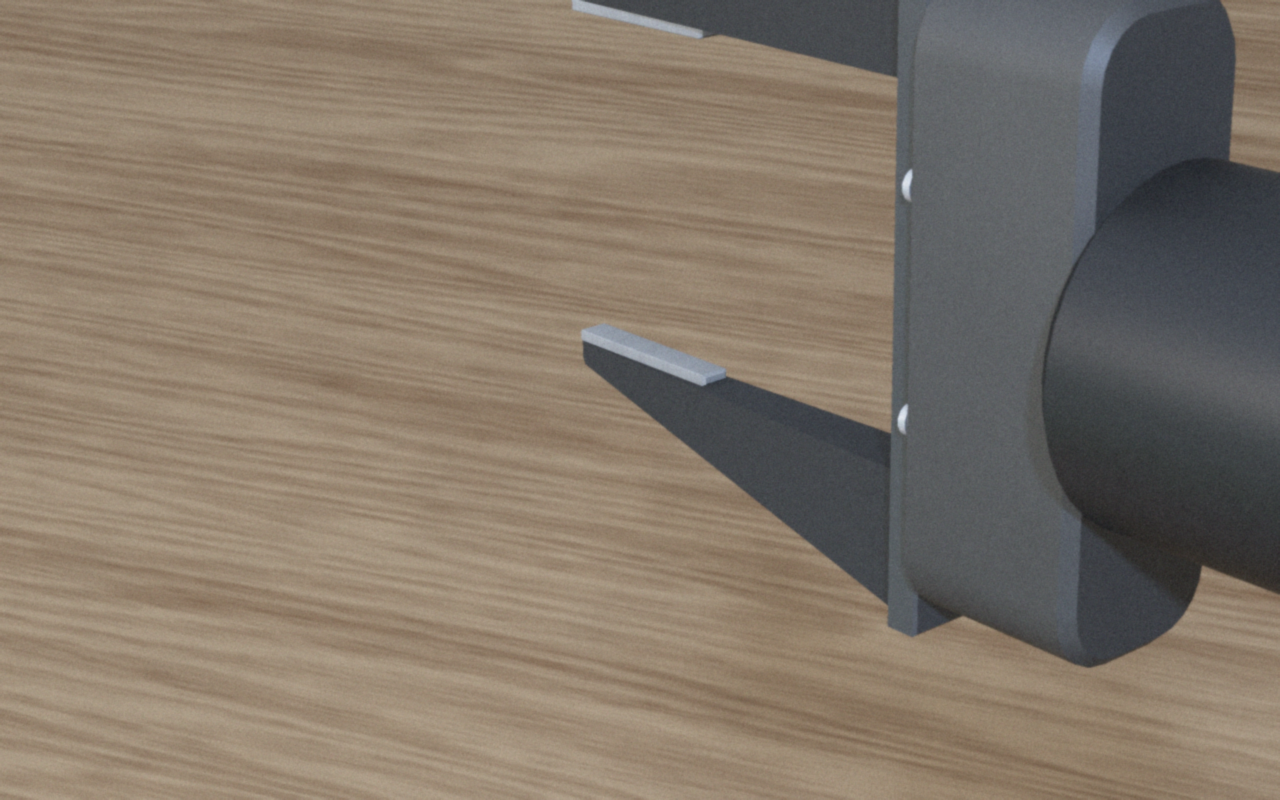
What distance separates the point at (1063, 574) from the camera in cm?
Answer:
The camera sees the point at (1063, 574) at a depth of 32.9cm.
Which sits in front relative to the camera, the point at (1200, 542) or the point at (829, 468)?
Answer:
In this photo, of the point at (1200, 542) and the point at (829, 468), the one closer to the camera is the point at (1200, 542).
The point at (1200, 542) from the point at (582, 275), distance in cm?
Answer:
Going straight from the point at (1200, 542) to the point at (582, 275) covers 153.9cm.
Is it more than 90cm from the camera to the point at (422, 12)? (yes/no)
Answer:
yes
